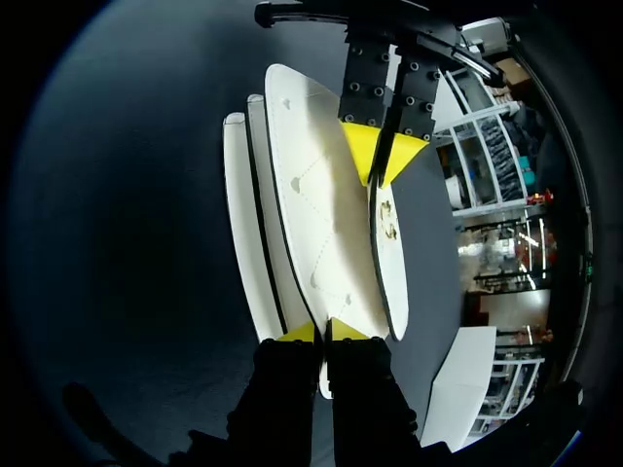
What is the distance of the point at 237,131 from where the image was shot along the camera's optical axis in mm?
129

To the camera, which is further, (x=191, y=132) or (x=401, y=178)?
(x=401, y=178)

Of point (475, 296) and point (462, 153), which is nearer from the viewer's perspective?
point (462, 153)

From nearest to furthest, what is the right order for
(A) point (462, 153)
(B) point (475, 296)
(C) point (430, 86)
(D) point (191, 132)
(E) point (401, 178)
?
1. (C) point (430, 86)
2. (D) point (191, 132)
3. (E) point (401, 178)
4. (A) point (462, 153)
5. (B) point (475, 296)

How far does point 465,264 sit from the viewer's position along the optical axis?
8.988 ft

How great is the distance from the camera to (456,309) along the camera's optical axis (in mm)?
521

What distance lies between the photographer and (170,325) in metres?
0.089

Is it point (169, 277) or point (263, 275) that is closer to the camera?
point (169, 277)

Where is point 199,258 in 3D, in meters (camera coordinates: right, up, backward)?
(-0.075, -0.010, -0.109)

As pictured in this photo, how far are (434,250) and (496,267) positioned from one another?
3.185m

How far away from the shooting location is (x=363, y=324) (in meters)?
0.131

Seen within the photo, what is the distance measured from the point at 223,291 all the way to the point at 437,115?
2.335 feet

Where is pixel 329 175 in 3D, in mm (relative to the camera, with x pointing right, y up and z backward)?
(4, 40, -122)

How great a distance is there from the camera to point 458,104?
418 millimetres

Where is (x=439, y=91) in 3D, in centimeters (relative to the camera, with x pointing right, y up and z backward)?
(31.6, 40.7, -38.1)

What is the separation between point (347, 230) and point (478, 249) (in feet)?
11.302

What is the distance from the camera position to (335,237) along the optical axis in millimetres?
117

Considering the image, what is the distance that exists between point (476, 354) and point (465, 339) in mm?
99

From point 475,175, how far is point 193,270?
9.281 ft

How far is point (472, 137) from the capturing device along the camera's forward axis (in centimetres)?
191.6

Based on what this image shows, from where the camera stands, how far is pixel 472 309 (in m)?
2.901

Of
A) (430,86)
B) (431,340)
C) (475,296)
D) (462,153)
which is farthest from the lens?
(475,296)

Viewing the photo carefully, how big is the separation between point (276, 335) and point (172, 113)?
0.178m
